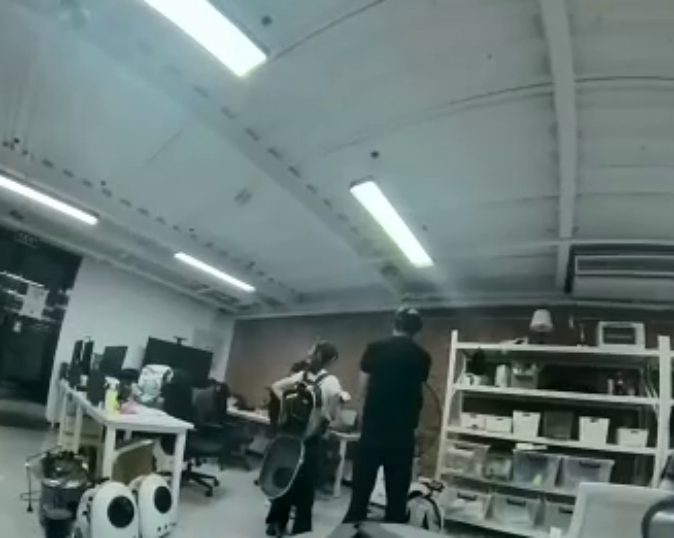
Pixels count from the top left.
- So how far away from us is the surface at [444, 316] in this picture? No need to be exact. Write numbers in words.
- Twelve feet
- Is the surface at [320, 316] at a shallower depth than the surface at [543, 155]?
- Nope
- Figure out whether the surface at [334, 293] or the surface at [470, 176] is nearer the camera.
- The surface at [470, 176]
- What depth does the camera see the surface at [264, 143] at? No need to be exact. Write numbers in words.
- Eight feet
